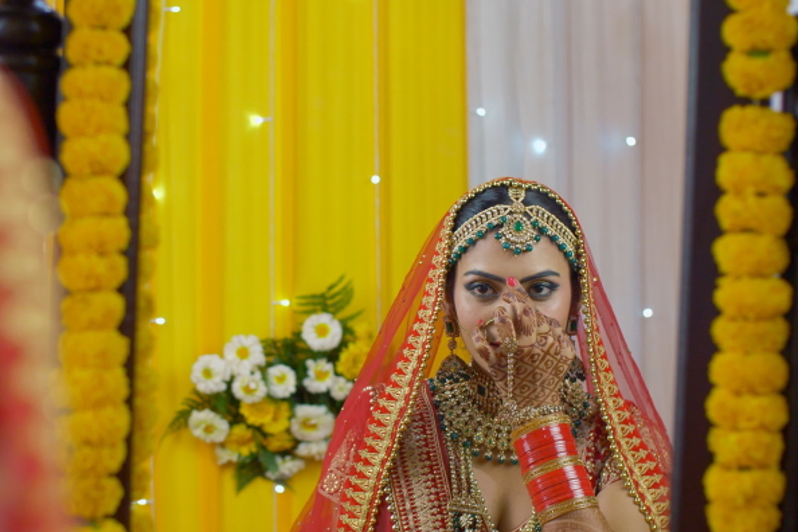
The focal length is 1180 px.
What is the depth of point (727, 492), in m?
0.914
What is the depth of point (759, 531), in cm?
91.5
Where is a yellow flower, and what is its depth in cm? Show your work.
Location: (750, 254)
Opposite edges: (712, 253), (790, 255)
Apparent span = sqrt((790 - 712)^2 + (255 - 253)^2) = 78 px
Physical span ≈ 6.0 cm
Distance from the camera = focal length * physical span / apparent span = 1180 * 6.0 / 78 = 90.8 cm
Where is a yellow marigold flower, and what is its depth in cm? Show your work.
Location: (747, 410)
Opposite edges: (704, 405), (789, 415)
Apparent span = sqrt((789 - 704)^2 + (415 - 405)^2) = 86 px
Physical span ≈ 6.6 cm
Distance from the camera = focal length * physical span / apparent span = 1180 * 6.6 / 86 = 90.6 cm
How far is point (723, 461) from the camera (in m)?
0.915
